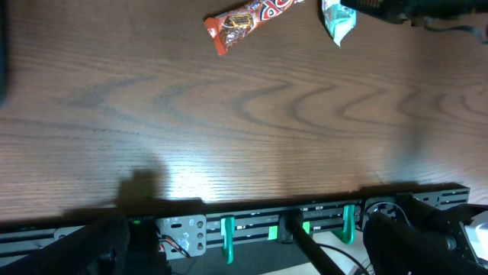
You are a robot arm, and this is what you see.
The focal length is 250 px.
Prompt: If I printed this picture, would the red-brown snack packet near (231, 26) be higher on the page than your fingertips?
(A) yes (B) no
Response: A

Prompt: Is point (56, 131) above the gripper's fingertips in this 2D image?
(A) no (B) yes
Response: B

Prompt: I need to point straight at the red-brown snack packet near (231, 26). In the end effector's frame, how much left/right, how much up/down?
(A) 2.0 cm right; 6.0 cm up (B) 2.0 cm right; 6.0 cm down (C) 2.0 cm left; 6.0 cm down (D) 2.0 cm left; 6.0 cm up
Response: D

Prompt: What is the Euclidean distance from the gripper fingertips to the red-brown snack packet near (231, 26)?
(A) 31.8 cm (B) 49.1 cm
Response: A

